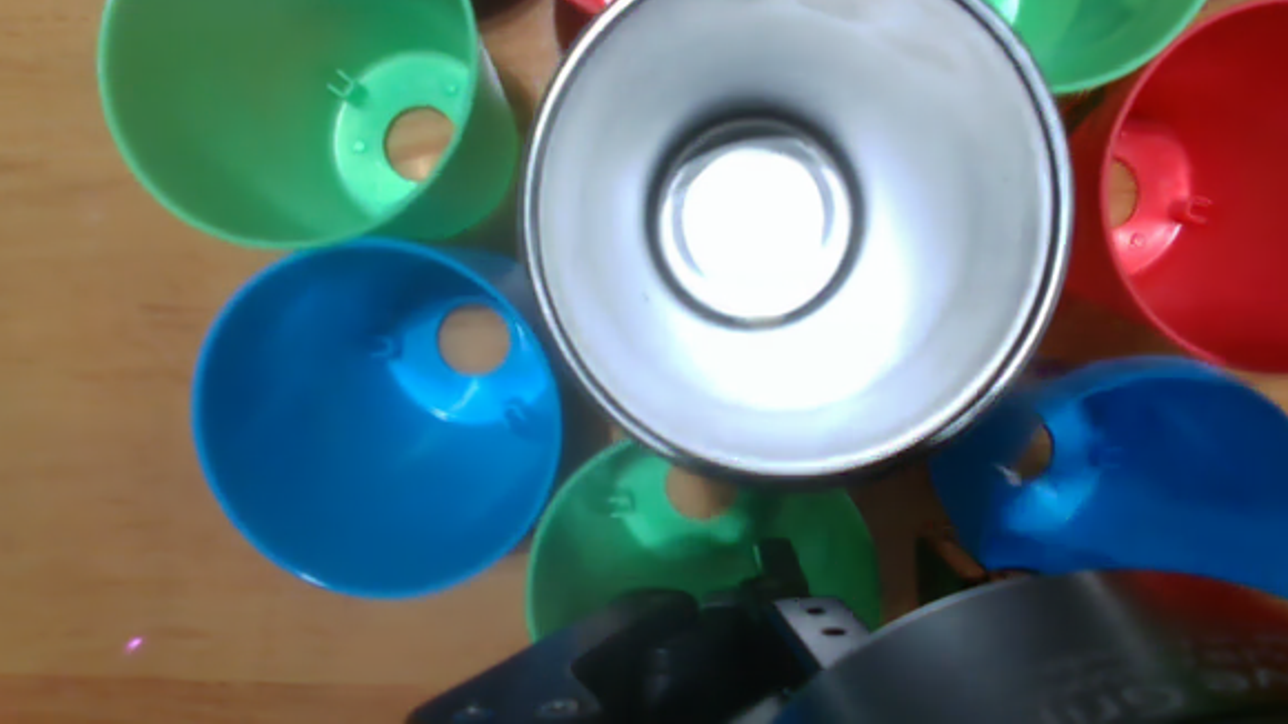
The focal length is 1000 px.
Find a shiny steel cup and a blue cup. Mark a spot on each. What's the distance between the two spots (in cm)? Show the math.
Shiny steel cup: pixel (796, 183), depth ≈ 29.5 cm
Blue cup: pixel (380, 454), depth ≈ 27.0 cm
Difference in the image plane ≈ 13.7 cm
Depth difference = 29.5 − 27.0 = 2.5 cm
Total distance = √(difference in the image plane² + depth difference²) = √(13.7² + 2.5²) = 13.9 cm
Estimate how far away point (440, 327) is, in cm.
30.0
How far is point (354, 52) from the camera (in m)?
0.281
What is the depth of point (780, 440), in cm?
19.3
